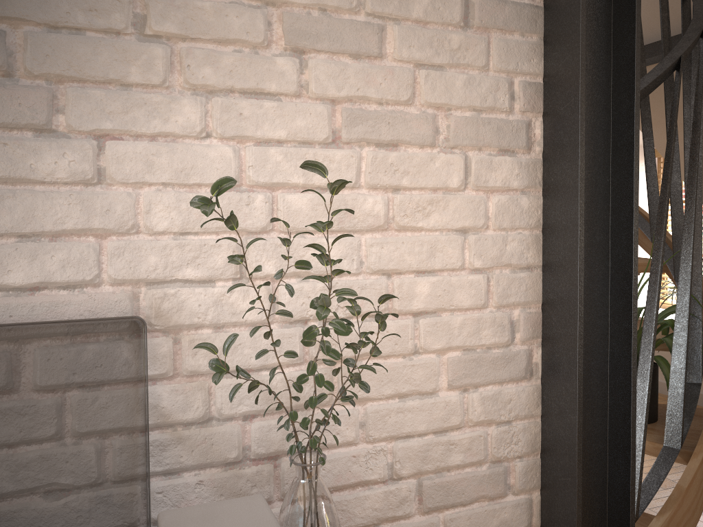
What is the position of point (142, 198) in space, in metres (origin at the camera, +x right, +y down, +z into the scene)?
(-0.30, -0.06, 0.88)

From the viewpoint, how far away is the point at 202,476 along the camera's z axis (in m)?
0.92

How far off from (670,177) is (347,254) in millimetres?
996

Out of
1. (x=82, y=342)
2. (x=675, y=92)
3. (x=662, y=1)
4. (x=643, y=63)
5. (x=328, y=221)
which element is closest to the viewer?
(x=328, y=221)

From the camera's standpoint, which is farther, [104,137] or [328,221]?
[104,137]

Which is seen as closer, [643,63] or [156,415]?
[156,415]

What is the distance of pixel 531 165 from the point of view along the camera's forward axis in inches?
44.6

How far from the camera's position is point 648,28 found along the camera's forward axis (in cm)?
320

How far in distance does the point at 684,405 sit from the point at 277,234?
1.29m

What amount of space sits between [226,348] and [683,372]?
1.36m

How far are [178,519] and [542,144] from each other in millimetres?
866

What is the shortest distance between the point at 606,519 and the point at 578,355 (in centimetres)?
37

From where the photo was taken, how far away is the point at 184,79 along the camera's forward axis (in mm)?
897

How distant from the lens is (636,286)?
1.11m

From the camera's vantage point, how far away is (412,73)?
3.40 ft

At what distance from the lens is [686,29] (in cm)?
211

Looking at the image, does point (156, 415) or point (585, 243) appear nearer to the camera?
point (156, 415)

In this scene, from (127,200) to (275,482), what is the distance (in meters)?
0.50

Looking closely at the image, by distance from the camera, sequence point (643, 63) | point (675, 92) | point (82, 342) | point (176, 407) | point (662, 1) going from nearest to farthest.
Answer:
point (82, 342)
point (176, 407)
point (675, 92)
point (662, 1)
point (643, 63)

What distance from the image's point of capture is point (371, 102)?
3.31 feet

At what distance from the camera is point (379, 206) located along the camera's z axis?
40.1 inches

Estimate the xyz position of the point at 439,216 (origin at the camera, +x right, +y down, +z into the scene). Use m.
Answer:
(0.15, -0.04, 1.06)

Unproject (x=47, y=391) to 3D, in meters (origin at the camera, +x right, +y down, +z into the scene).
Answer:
(-0.41, 0.21, 0.83)
